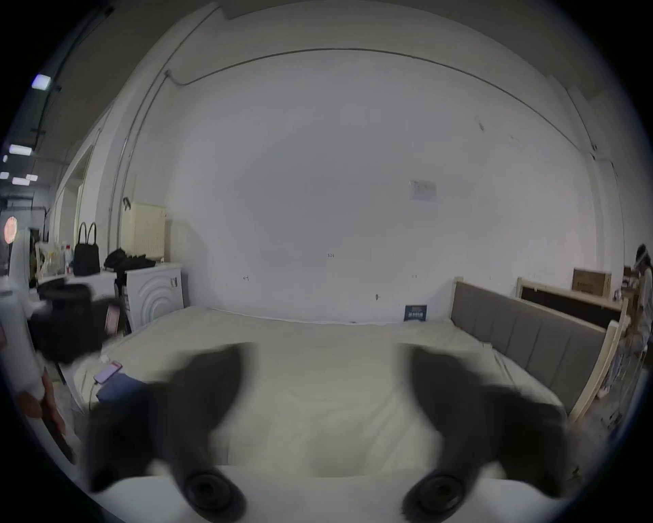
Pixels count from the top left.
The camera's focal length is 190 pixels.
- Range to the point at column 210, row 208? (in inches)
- 54.9 in.
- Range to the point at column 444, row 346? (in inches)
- 32.7 in.
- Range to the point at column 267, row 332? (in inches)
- 40.5 in.
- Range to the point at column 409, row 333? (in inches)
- 41.5 in.
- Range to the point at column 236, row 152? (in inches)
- 53.0 in.
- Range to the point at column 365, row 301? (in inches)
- 52.5 in.
